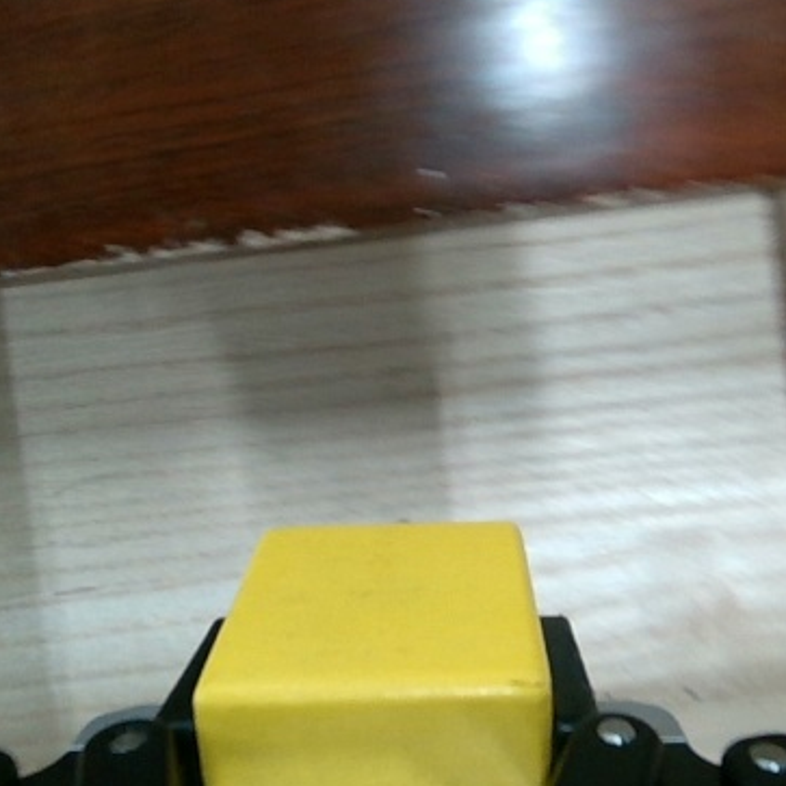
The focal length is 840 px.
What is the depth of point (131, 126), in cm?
18.0
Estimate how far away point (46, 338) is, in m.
0.297
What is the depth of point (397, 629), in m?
0.123
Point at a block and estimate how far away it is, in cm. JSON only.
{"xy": [377, 696], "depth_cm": 10.9}
